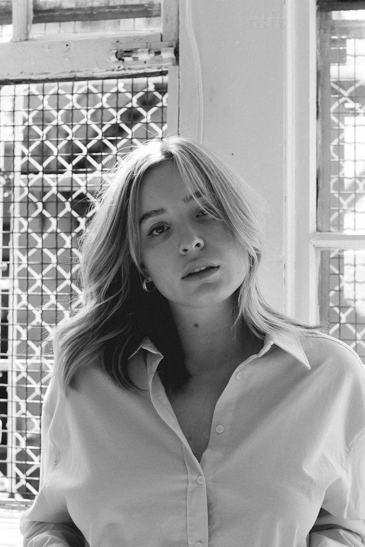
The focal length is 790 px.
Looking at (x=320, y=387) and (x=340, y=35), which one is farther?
(x=340, y=35)

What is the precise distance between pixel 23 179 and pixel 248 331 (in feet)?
2.69

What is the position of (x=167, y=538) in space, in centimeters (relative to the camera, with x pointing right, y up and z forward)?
(-2, -37, 109)

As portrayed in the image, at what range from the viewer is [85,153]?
1.86m

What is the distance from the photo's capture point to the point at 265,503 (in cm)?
108

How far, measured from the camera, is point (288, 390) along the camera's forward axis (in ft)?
3.82

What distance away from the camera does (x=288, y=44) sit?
162 centimetres

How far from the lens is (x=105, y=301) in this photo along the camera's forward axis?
1.35 m

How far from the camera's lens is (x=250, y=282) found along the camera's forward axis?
1.28m

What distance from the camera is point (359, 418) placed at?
118cm

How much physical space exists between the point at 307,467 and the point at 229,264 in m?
0.33

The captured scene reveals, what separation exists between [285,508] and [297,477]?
46 mm

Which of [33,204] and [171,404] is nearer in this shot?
[171,404]

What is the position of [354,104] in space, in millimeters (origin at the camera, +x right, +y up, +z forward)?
(367, 359, 1697)

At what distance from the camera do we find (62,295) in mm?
1887

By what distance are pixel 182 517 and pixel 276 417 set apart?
20 centimetres

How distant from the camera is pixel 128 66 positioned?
173cm

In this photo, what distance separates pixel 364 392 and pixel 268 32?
2.60 feet

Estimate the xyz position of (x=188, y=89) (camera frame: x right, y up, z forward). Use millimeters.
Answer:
(13, 376, 1630)

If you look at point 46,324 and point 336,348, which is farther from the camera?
point 46,324

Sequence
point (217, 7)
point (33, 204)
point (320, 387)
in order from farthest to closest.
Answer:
point (33, 204)
point (217, 7)
point (320, 387)

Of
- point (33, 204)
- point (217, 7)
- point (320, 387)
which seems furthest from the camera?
point (33, 204)

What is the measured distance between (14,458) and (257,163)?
900 millimetres
